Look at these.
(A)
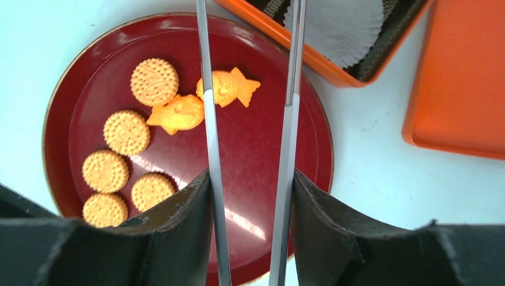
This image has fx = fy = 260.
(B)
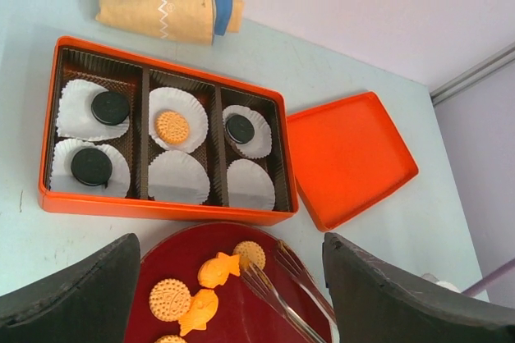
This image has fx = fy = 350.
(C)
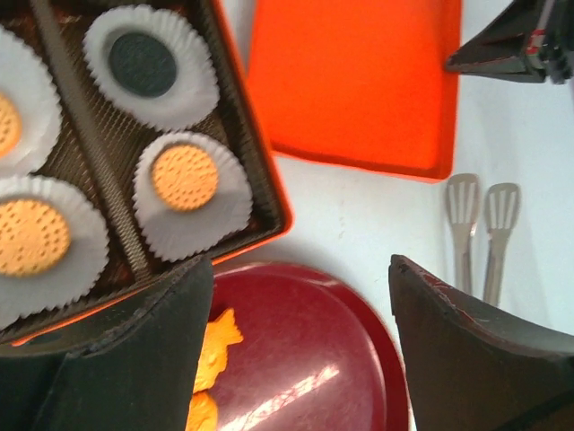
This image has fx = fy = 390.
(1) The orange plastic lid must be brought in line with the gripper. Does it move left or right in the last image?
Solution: left
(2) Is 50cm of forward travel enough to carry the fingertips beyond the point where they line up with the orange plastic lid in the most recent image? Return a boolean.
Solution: true
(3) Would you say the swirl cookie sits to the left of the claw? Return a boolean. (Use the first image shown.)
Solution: true
